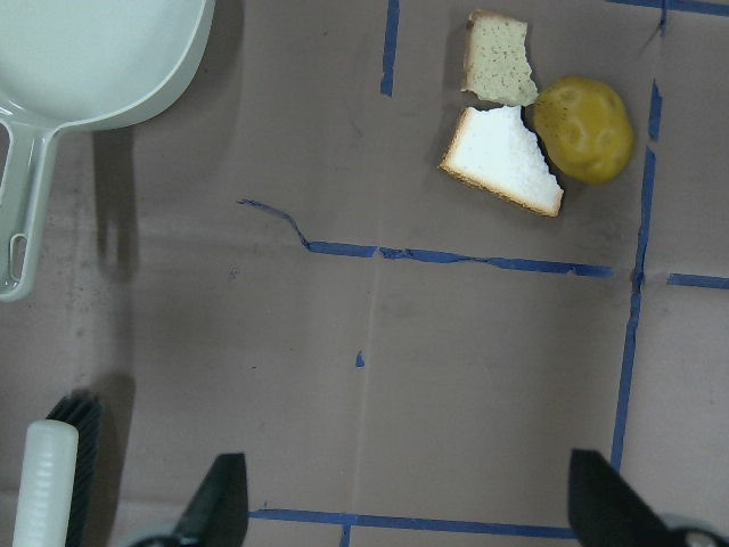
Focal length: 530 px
Query: which direction should the robot hand go, and how much, to face the white bread slice at (494,154) straight on
Tell me briefly.
Result: 3.7 inches to the right and 4.9 inches up.
Query: How far above or below the gripper's pointing line does the dustpan at (89,65) sit in the in-hand camera? Tell me briefly.
Result: 7.9 inches up relative to the gripper axis.
Query: What's the left-right separation from the fingertips to the dustpan at (89,65)? Tell me briefly.
Result: Roughly 9.7 inches to the left.
Query: Report the depth value at the white bread slice at (494,154). Tell me briefly.
Result: The camera is 17.5 inches from the white bread slice at (494,154).
